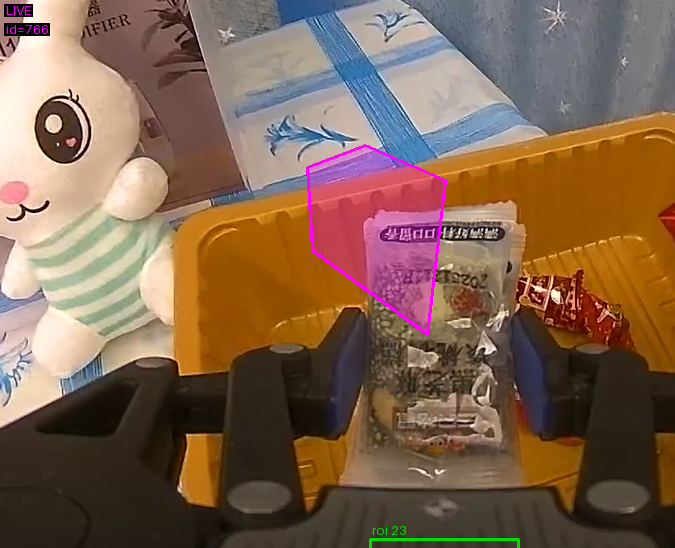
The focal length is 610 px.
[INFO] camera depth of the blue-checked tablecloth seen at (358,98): 44.3cm
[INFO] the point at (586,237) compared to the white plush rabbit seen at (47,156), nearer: The white plush rabbit seen at (47,156)
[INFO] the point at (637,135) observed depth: 28.6cm
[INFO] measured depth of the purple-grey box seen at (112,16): 28.8cm
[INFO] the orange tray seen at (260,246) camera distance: 30.2cm
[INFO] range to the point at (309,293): 32.3cm
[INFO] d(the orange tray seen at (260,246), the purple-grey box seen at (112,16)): 14.4cm
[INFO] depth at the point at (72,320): 30.9cm
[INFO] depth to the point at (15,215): 27.0cm
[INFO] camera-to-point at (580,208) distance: 31.0cm
